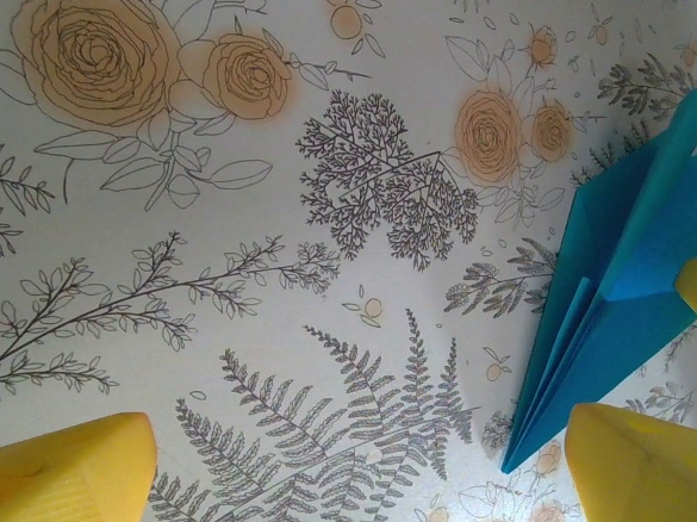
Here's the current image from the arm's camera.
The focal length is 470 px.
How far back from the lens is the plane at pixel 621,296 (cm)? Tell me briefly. 23.0 cm from the camera.
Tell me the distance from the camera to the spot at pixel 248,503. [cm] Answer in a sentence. I'd say 15.5 cm.
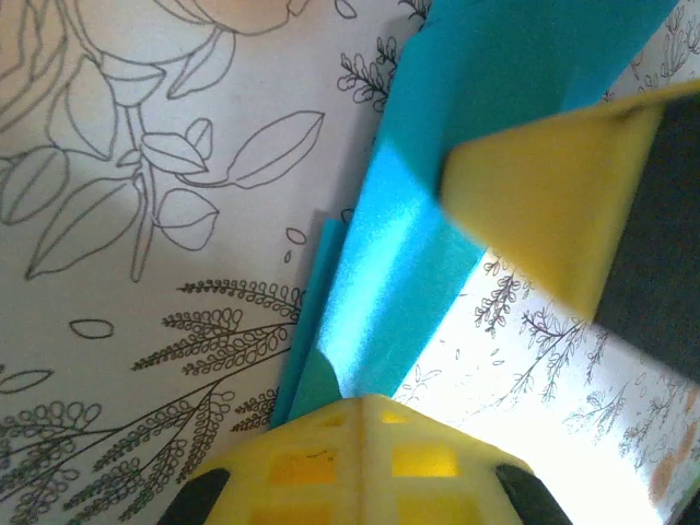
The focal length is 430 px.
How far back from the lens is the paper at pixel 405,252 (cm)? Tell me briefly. 9.2 cm from the camera.
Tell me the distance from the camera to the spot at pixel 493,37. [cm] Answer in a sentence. I'd say 9.2 cm.
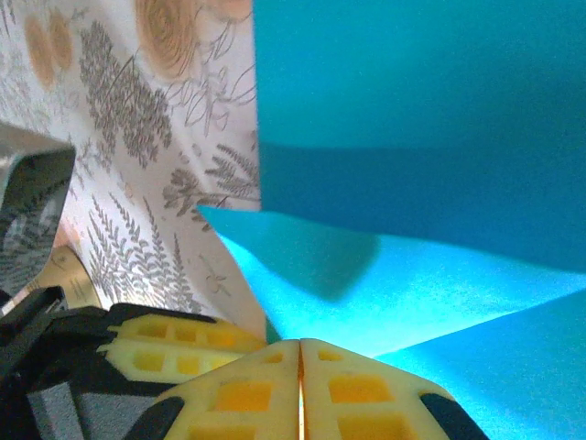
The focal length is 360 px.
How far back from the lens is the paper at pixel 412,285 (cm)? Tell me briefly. 8.7 cm from the camera.
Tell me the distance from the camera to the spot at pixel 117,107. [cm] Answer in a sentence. I'd say 17.0 cm.
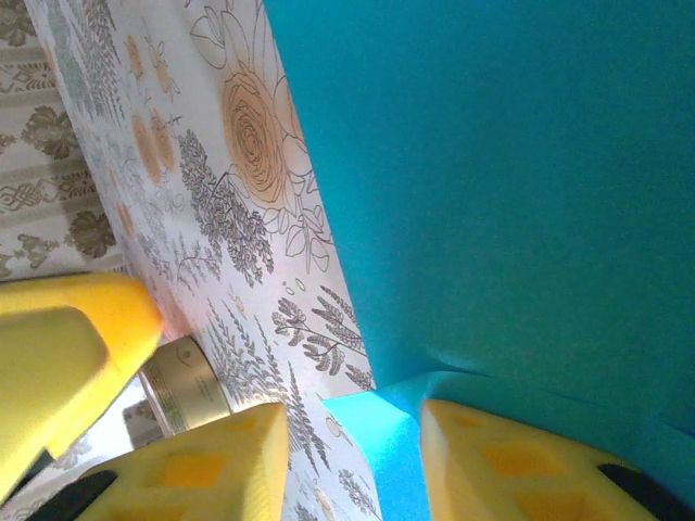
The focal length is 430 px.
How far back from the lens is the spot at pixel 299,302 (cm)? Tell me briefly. 14.2 cm from the camera.
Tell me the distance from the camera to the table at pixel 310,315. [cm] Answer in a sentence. I'd say 13.9 cm.
